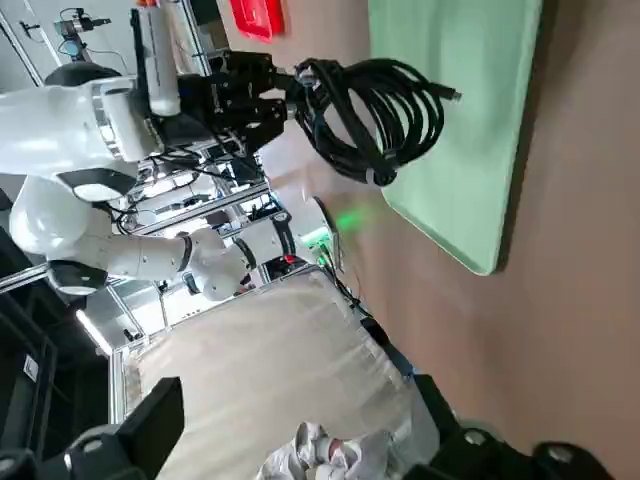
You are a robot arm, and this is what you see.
Input: I'm wondering how far the surface at (156, 256) is from the surface at (325, 331). Tell me briefly.
Output: The surface at (156, 256) lies at a distance from the surface at (325, 331) of about 117 centimeters.
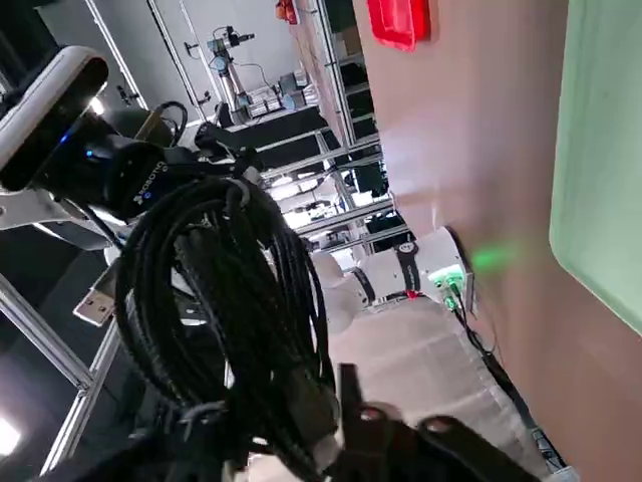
Input: I'm wondering how far the surface at (104, 208) is from the surface at (576, 124). Tell me briefly.
Output: The surface at (104, 208) lies at a distance from the surface at (576, 124) of about 46 centimeters.
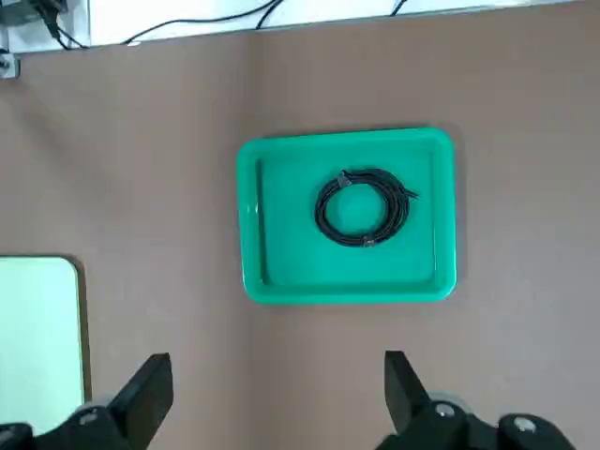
Input: I'm wondering how far the surface at (249, 375) is from the surface at (162, 329). Tell me briefly.
Output: The surface at (249, 375) lies at a distance from the surface at (162, 329) of about 17 centimeters.
